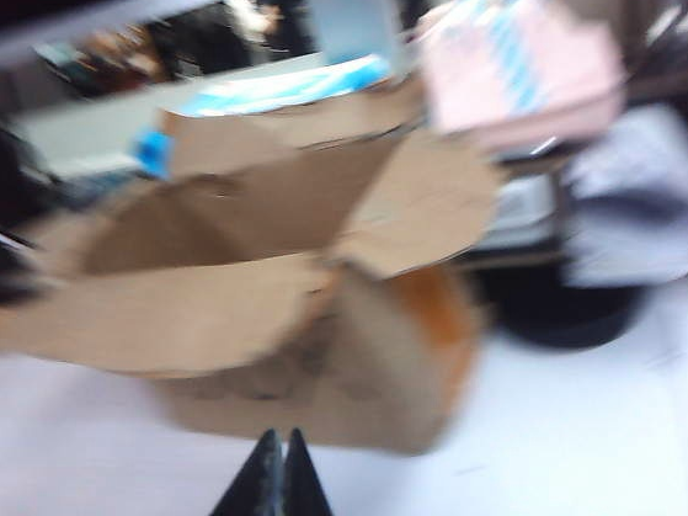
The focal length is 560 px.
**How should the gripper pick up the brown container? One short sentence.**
Pinch one of its upright walls rather than a loose flap, which could bend or tear.

**Tell the distance of the fingers tips to the box located at (296,296).**
~124 mm

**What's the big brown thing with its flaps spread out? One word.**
Box

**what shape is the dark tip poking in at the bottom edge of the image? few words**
pointed, with a V-shaped notch

